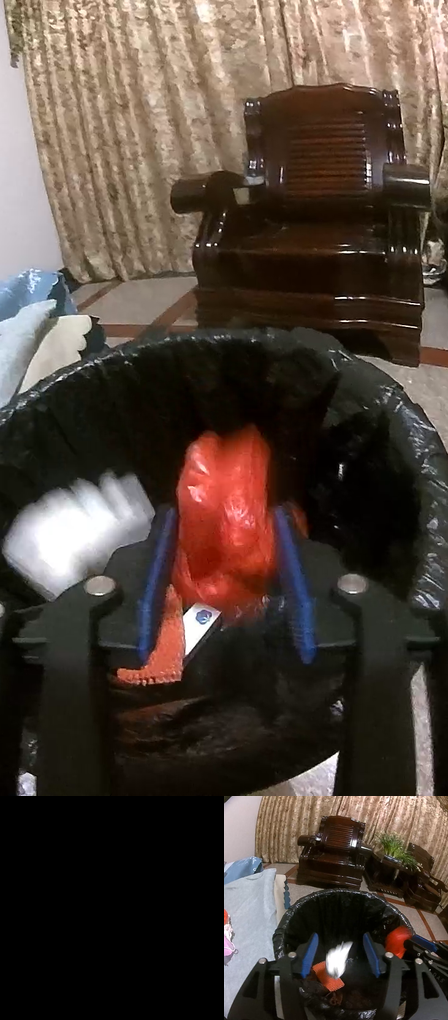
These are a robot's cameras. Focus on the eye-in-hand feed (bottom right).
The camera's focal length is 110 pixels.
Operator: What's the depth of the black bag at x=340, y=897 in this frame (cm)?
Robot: 31.8 cm
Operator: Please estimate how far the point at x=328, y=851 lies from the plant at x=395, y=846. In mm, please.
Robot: 1018 mm
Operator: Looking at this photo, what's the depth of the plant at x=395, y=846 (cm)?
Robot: 112.4 cm
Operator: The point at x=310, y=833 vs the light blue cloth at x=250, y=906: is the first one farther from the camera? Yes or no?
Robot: yes
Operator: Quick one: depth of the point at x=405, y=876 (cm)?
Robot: 140.2 cm
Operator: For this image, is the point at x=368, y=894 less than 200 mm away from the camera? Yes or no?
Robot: no
